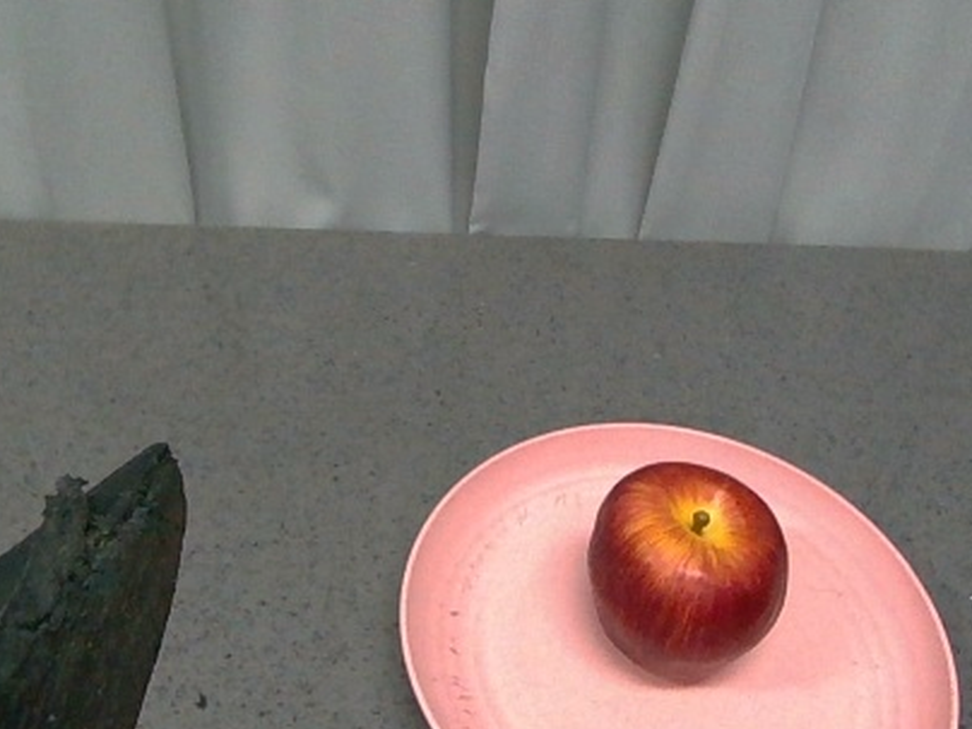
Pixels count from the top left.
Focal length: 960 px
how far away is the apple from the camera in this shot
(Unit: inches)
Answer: approximately 14.1 inches
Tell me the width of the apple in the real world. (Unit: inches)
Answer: approximately 3.1 inches
